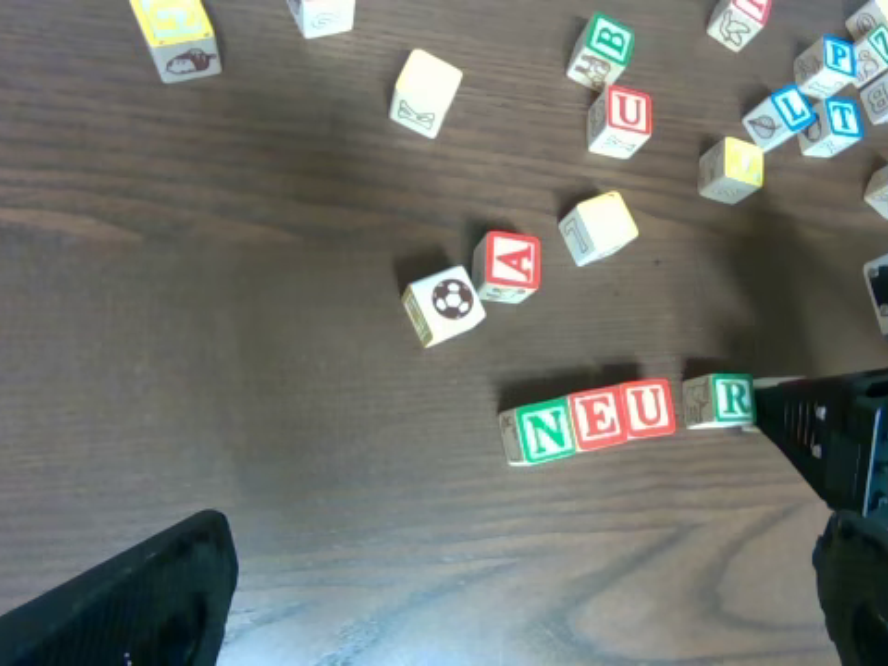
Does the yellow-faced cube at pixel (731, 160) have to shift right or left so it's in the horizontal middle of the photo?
left

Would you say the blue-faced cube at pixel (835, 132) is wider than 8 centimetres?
no

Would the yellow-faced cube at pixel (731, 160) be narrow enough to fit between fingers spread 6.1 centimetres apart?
yes

